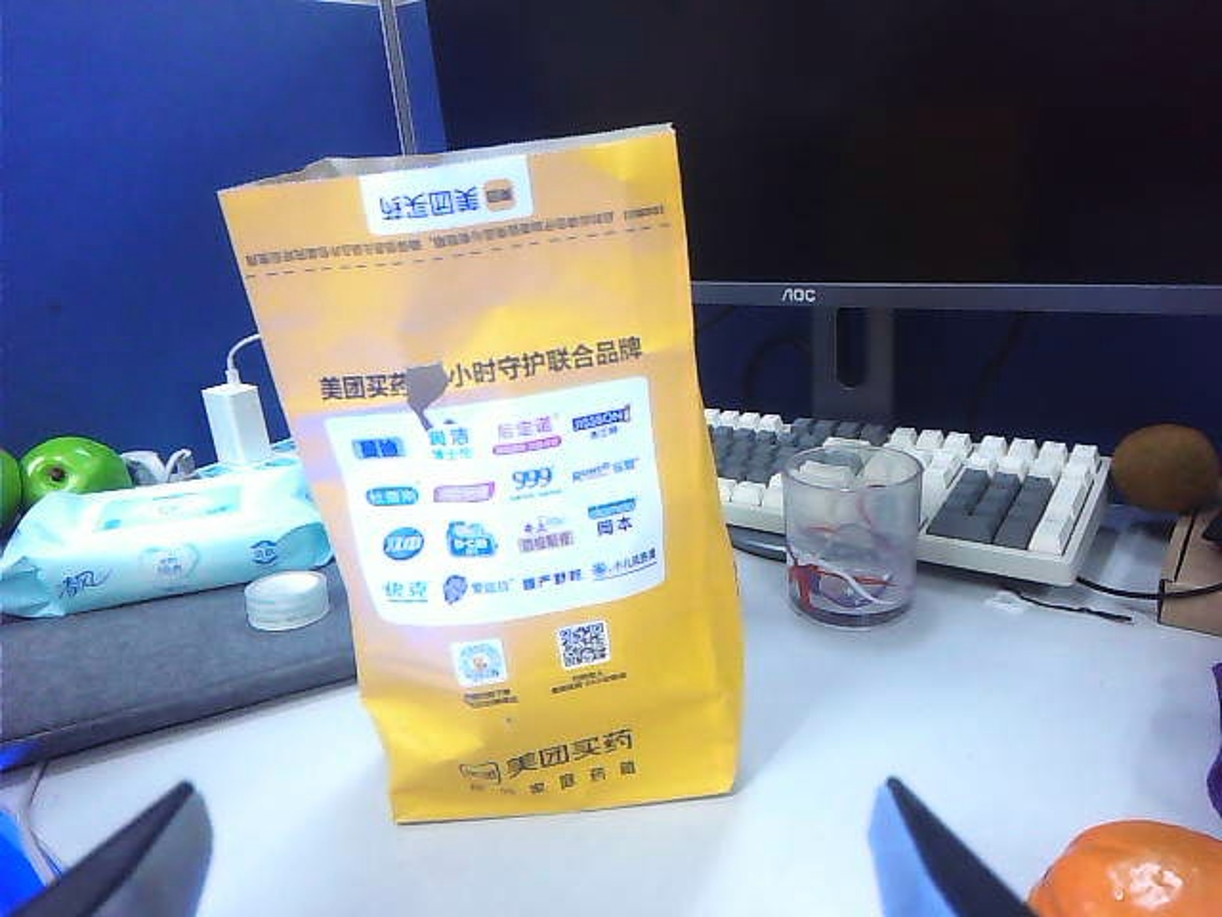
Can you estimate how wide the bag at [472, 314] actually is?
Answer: approx. 14.8 centimetres
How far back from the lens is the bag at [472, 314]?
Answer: approx. 29.4 centimetres
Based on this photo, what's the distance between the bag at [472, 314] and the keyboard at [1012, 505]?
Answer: approx. 39.5 centimetres
